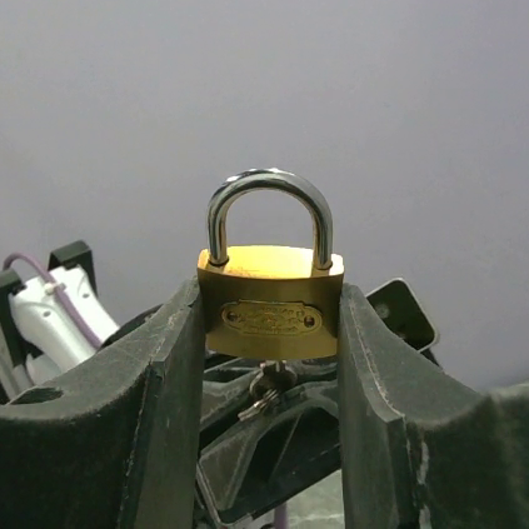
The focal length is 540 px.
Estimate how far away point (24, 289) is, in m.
0.45
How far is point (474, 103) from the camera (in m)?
0.71
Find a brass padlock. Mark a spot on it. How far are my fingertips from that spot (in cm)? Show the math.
Where the fingertips would meet: at (276, 294), depth ~ 14.9 cm
Brass padlock: at (270, 285), depth ~ 13.3 cm
Forward = object depth - fingertip depth = 13.3 - 14.9 = -1.6 cm
Right of the fingertips ~ -0.1 cm
Down from the fingertips ~ -0.4 cm
Straight-line distance = sqrt(forward**2 + right**2 + down**2) = sqrt((-1.6)**2 + (-0.1)**2 + (-0.4)**2) = 1.7 cm
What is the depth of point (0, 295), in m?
0.45
